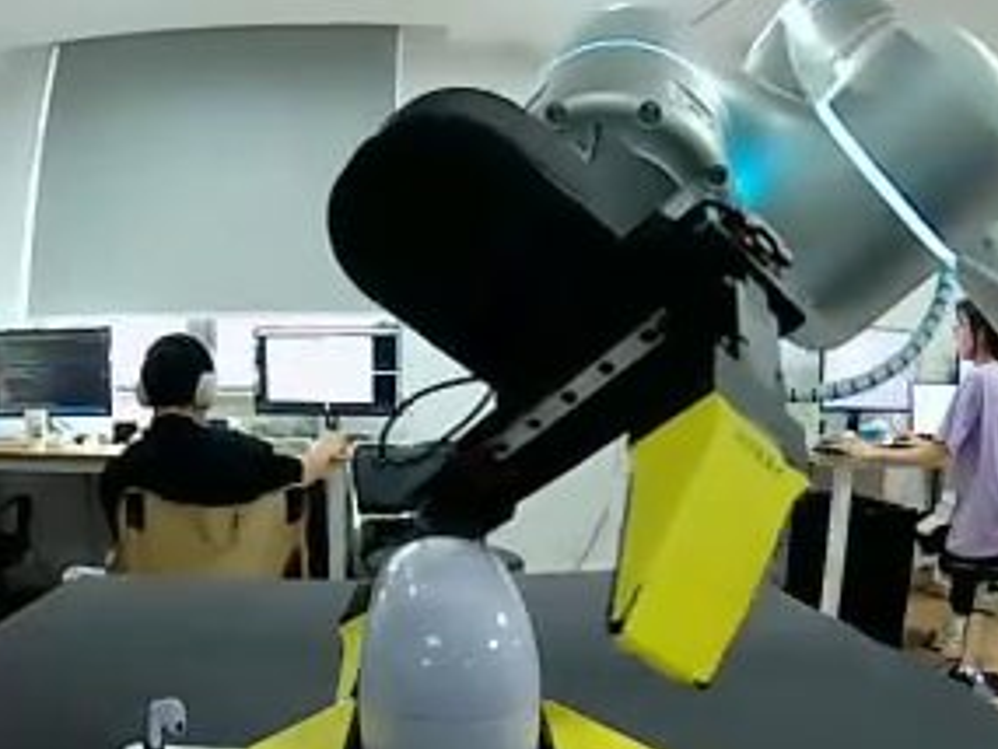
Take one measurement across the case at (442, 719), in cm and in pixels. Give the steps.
True size ≈ 2.5 cm
Opposite edges: (358, 719), (541, 719)
Apparent size = 541 − 358 = 183 px
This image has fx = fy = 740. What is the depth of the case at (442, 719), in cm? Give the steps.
Distance = focal length × true size / apparent size = 740 × 2.5 / 183 = 10.1 cm
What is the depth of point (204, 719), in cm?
37.4
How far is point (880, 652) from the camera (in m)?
0.450
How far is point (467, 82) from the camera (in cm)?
280.3
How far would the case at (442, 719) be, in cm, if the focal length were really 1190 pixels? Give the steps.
Distance = focal length × true size / apparent size = 1190 × 2.5 / 183 = 16.3 cm
